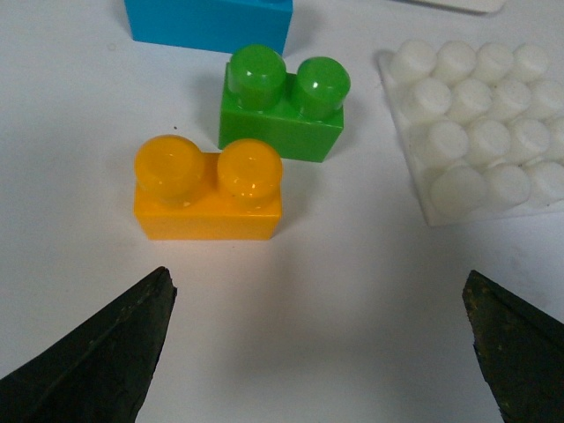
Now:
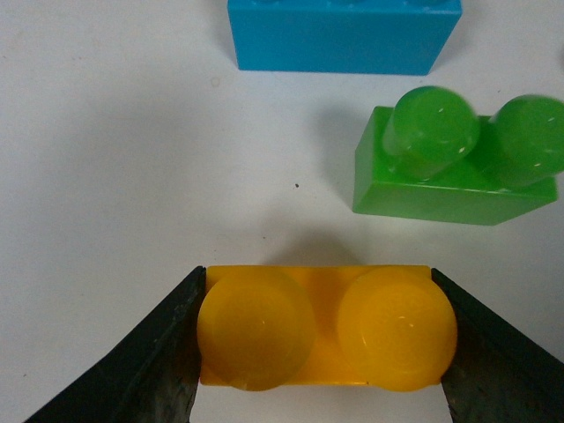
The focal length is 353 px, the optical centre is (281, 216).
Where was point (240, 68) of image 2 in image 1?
[133, 39]
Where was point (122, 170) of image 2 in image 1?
[21, 107]
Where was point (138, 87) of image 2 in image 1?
[39, 43]
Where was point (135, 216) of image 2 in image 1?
[32, 143]
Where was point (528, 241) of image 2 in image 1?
[344, 173]
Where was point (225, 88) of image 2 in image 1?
[119, 53]
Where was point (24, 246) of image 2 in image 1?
out of view
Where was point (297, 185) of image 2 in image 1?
[175, 127]
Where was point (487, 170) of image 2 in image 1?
[298, 105]
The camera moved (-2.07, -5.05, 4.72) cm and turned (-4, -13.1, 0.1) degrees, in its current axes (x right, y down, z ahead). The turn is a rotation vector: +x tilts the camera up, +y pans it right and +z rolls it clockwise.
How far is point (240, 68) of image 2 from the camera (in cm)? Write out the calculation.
Match in image 1: (133, 39)
Lens distortion: small
With the camera's turn undone = (133, 39) rotated by (4, 13.1, -0.1) degrees = (217, 20)
Disparity in y = 20 - 68 = -48 px
Pixels from centre = 20 - 216 = -196 px
Depth = (focal length × move down - pixels from centre × move ahead) / disparity = (353 × (-5.05) - (-196) × 4.72) / (-48) = (-1782.65 - (-925.12)) / (-48) = -857.53 / (-48) = 17.9 cm
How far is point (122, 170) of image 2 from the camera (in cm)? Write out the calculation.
Match in image 1: (21, 107)
Lens distortion: small
With the camera's turn undone = (21, 107) rotated by (4, 13.1, -0.1) degrees = (125, 95)
Disparity in y = 95 - 170 = -75 px
Pixels from centre = 95 - 216 = -121 px
Depth = (focal length × move down - pixels from centre × move ahead) / disparity = (353 × (-5.05) - (-121) × 4.72) / (-75) = (-1782.65 - (-571.12)) / (-75) = -1211.53 / (-75) = 16.2 cm
